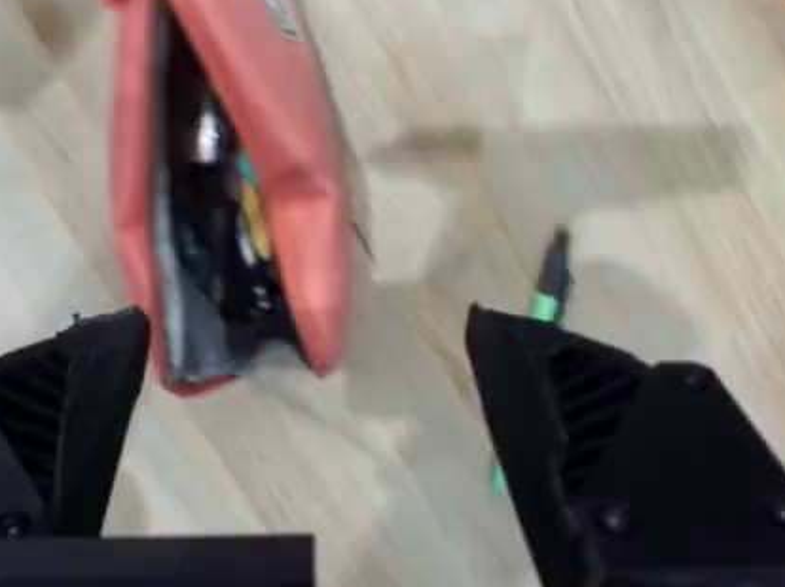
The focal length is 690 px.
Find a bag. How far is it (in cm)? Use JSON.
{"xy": [230, 207], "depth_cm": 33.4}
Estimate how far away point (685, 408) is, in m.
0.129
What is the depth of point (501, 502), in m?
0.379
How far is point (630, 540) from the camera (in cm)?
10.4
